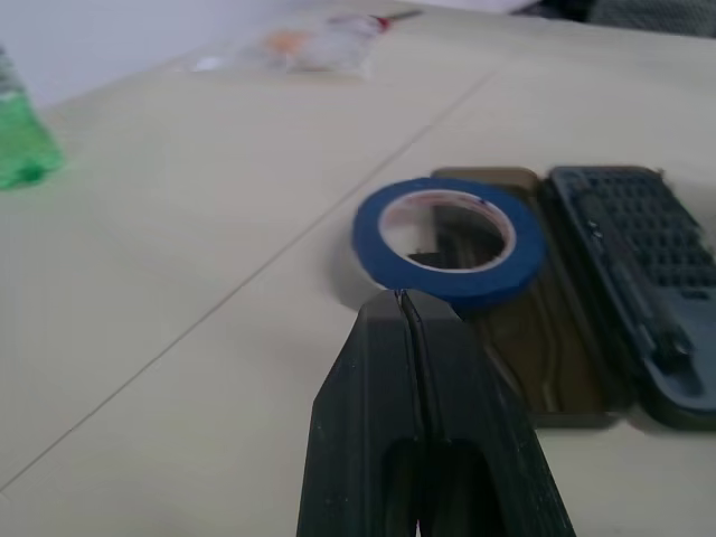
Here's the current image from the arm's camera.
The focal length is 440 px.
What is the distance between the camera and the spot at pixel column 439, row 382, in cm? Format: JSON

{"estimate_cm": 6.2}

Camera distance of the spot at pixel column 503, row 205, in cm? Format: JSON

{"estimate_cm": 27.9}

Which is nearer to us in this shot, the spot at pixel column 644, row 388 or the spot at pixel column 546, row 265? Format: JSON

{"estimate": "spot at pixel column 644, row 388"}

What's the depth to the spot at pixel column 198, row 358, in cm? Format: JSON

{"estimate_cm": 23.3}

Depth reading at the spot at pixel column 235, row 316, in cm? Format: JSON

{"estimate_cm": 25.4}

depth of the spot at pixel column 599, row 396
In cm, please. Format: JSON

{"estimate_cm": 20.0}

